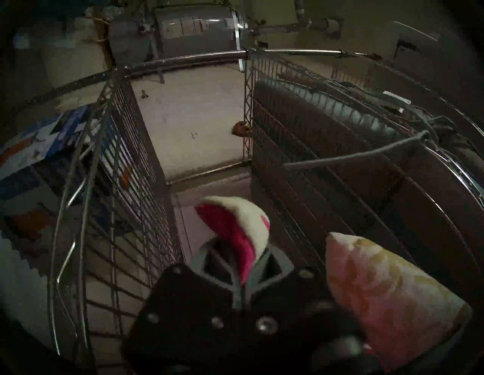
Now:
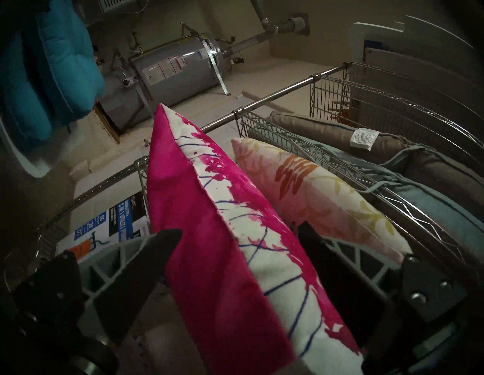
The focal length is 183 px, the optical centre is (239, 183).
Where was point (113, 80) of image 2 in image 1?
[129, 24]
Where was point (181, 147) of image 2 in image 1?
out of view
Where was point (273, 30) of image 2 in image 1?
[306, 23]
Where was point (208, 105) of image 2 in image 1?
[219, 75]
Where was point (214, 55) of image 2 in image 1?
[240, 29]
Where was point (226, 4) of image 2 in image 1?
out of view
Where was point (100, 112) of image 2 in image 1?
[107, 51]
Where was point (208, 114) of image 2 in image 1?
[217, 83]
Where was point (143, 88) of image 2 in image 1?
[157, 38]
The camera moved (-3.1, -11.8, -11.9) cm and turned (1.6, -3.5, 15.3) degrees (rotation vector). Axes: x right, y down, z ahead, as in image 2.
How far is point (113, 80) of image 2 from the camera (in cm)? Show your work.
Match in image 1: (129, 24)
Lens distortion: too large to triangulate
Depth ≈ 155.7 cm
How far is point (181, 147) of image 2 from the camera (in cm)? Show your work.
Match in image 1: out of view, so can't triangulate
Depth ≈ 26.3 cm
